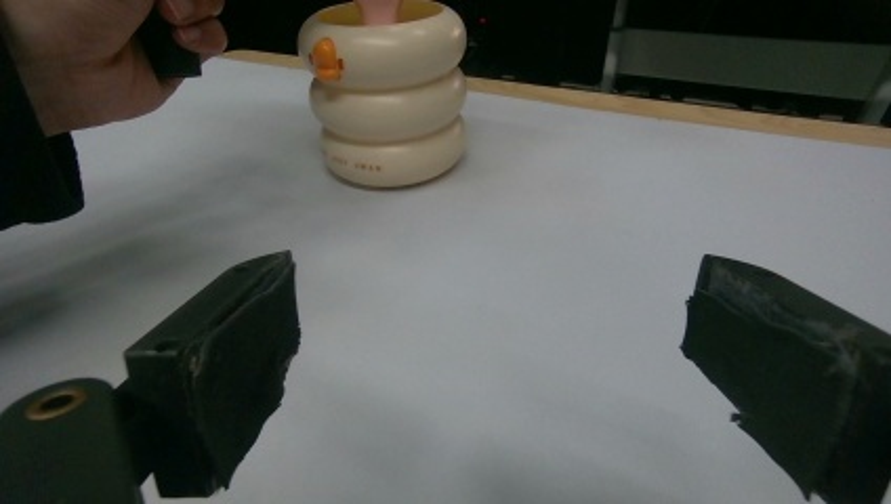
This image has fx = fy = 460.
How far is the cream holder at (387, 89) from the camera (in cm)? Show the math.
Real size ≈ 9.6 cm
Edge pixels: (309, 93), (465, 93)
Apparent size = 465 - 309 = 156 px
Distance = focal length · real size / apparent size = 460 · 9.6 / 156 = 28.3 cm
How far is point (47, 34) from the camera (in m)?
0.165
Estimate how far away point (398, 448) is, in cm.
16.3
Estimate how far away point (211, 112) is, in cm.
42.4
